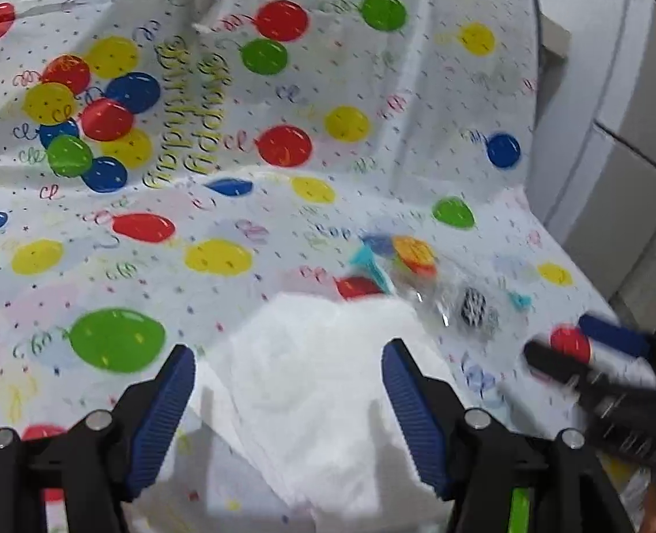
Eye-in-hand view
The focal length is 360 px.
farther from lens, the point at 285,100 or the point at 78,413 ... the point at 285,100
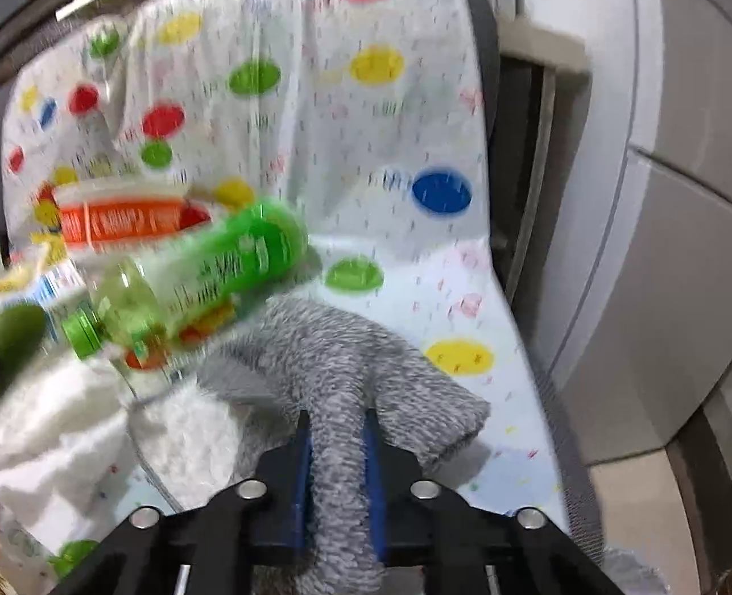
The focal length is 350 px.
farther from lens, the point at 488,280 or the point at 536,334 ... the point at 536,334
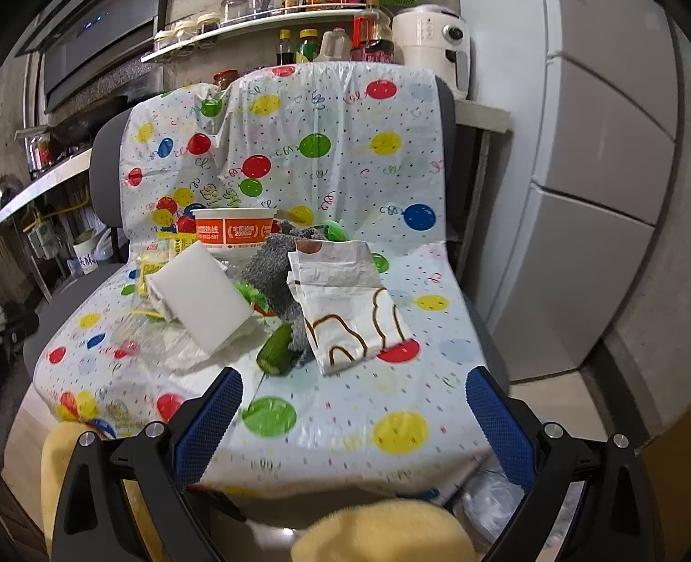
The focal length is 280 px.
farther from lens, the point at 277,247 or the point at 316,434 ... the point at 277,247
